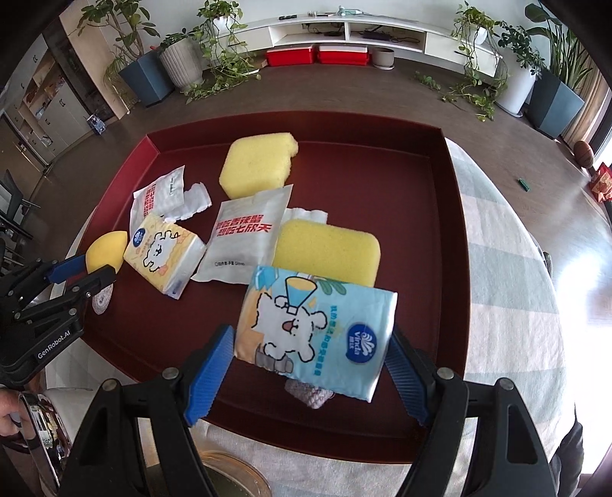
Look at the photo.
required jaw opening for the blue tissue pack near (319, 332) (mm) ... 50
depth to the yellow tissue pack near (162, 250) (mm) ... 162
nearest pick (the blue tissue pack near (319, 332), the dark red tray) ... blue tissue pack
